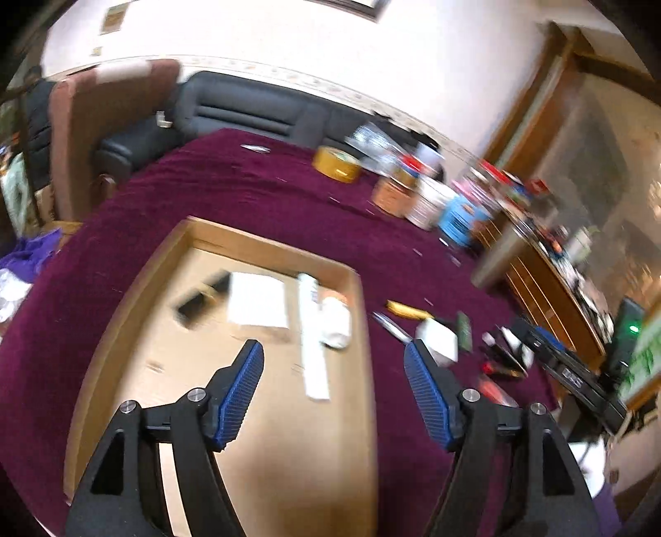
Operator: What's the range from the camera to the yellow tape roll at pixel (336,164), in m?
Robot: 0.564 m from the camera.
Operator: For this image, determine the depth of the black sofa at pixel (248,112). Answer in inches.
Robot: 46.2 in or so.
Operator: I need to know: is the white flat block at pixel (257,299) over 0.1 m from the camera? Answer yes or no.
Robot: Yes.
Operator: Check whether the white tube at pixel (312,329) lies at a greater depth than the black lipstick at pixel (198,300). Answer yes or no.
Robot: Yes.
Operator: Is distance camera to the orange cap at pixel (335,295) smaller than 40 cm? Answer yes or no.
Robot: Yes.
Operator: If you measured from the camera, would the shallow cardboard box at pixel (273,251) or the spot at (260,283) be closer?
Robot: That would be the spot at (260,283).
